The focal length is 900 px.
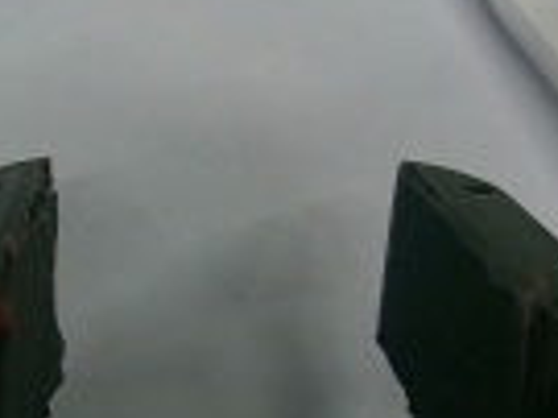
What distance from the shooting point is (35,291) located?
87 millimetres

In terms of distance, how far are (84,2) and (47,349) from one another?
2.87 inches

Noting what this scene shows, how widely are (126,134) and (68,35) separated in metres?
0.020

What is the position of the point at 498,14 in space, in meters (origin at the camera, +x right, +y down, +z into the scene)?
(0.036, -0.033, 0.159)

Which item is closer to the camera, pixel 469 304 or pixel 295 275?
pixel 469 304

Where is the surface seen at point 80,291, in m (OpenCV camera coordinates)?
(-0.028, 0.012, 0.125)

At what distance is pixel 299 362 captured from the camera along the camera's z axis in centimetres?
12.8

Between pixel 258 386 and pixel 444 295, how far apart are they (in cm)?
4.3

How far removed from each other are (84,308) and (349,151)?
1.89 inches

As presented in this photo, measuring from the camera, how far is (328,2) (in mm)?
153

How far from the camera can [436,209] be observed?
0.093m

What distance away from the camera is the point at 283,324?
0.130m

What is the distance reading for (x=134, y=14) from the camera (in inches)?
5.69

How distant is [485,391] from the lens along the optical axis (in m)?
0.083

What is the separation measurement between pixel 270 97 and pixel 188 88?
0.52 inches

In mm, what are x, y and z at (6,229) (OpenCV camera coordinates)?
(-26, 2, 83)

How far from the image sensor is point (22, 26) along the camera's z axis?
14.0cm

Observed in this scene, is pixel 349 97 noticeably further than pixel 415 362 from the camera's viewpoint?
Yes

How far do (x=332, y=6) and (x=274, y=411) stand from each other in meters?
0.068

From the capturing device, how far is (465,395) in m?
0.086

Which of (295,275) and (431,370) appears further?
(295,275)
